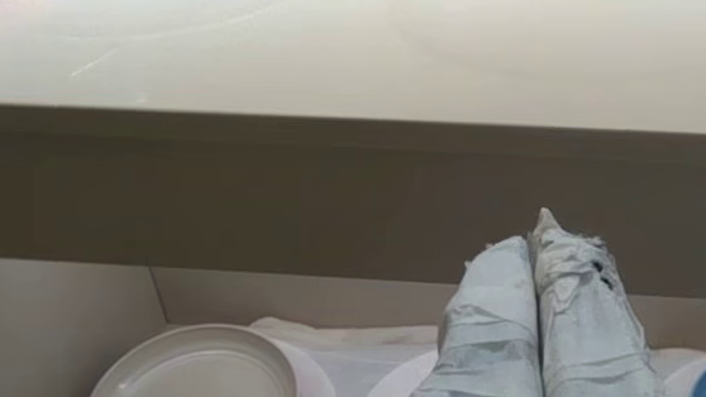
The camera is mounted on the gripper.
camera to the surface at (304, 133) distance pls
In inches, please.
15 in
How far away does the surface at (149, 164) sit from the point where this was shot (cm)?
40 cm
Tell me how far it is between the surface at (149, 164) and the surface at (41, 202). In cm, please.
7 cm
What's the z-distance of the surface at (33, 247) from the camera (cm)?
46 cm
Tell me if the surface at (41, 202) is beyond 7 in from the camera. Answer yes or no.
Yes
